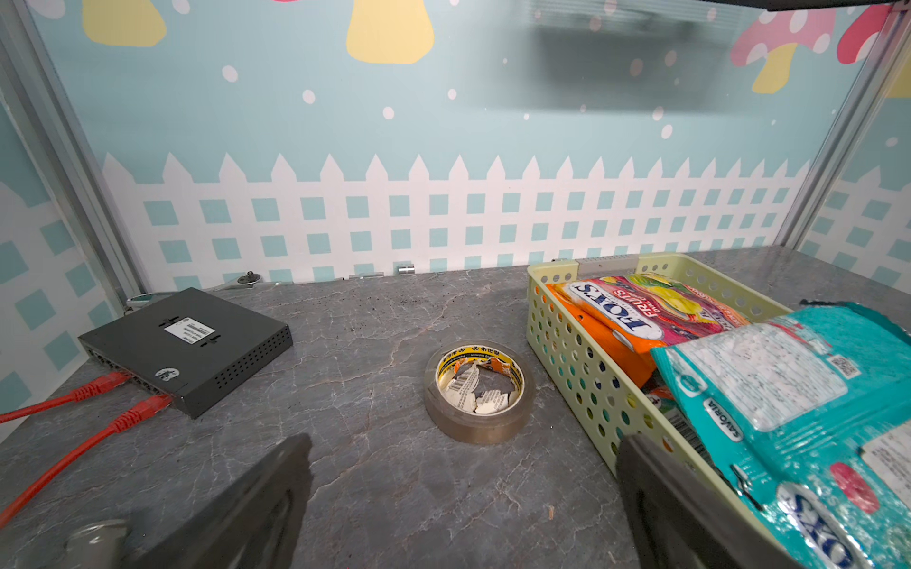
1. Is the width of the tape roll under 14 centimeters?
yes
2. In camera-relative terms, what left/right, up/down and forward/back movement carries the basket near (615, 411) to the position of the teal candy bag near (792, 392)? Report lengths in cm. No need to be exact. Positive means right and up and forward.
7, 3, -5
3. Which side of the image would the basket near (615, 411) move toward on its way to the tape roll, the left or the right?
left
